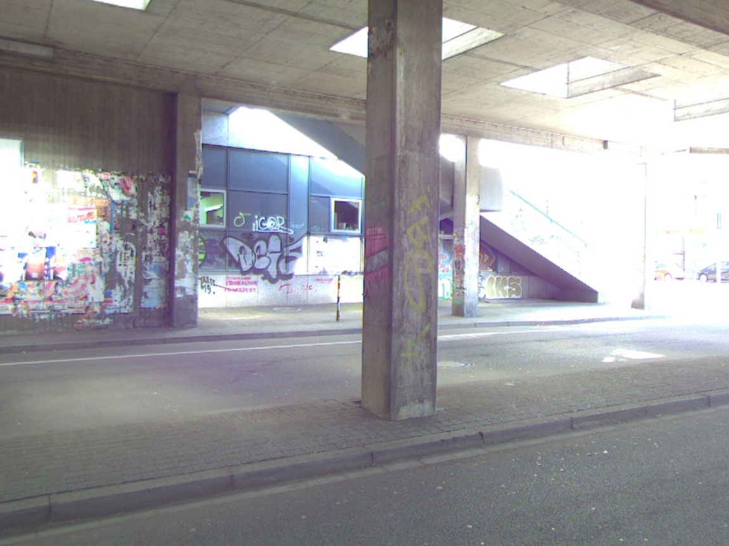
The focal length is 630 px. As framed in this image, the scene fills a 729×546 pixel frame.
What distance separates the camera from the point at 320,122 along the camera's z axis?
14.8m

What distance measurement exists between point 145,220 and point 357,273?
26.1 feet

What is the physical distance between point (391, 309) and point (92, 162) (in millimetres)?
8689

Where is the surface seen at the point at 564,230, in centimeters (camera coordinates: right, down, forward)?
(647, -130, 2006)

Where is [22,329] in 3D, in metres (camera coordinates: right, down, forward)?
(-6.01, 0.94, 11.37)

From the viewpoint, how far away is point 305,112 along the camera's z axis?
46.0ft

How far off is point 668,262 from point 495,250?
116 ft

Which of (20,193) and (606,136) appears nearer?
(20,193)

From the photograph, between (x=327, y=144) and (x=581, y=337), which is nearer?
(x=581, y=337)

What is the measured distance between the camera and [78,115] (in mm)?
11668

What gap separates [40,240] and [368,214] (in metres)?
8.38

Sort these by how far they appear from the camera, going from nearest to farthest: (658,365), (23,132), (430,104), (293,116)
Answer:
(430,104), (658,365), (23,132), (293,116)

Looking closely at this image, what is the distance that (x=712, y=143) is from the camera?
18.8 metres

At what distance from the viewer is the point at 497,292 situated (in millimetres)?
21200

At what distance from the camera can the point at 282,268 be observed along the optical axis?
1739 centimetres

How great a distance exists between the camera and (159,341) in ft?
35.6

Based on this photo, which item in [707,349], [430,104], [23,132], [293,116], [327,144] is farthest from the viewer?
[327,144]

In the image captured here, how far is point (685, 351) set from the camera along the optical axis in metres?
9.66

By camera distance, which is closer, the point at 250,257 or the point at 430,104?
the point at 430,104

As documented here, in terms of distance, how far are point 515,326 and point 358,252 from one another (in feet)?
28.4

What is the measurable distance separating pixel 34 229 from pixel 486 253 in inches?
542

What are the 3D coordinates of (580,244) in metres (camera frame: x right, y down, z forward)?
(7.13, -0.91, 20.41)

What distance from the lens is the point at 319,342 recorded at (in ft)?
35.4
